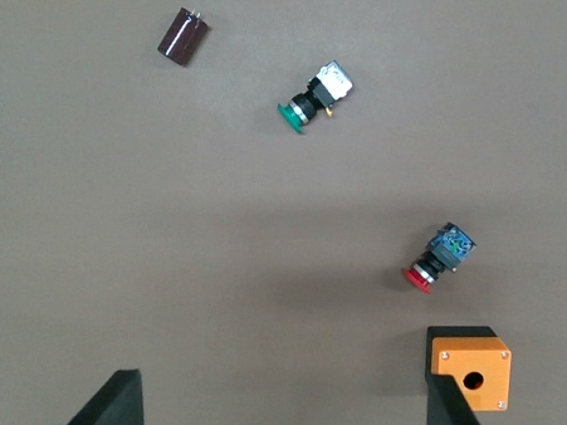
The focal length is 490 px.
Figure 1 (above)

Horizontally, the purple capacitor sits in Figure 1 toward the left.
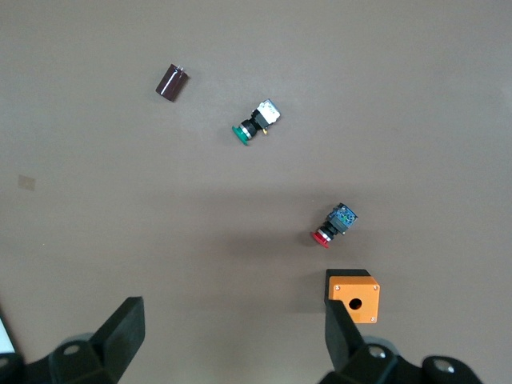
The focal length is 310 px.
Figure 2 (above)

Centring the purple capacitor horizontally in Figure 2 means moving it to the right.
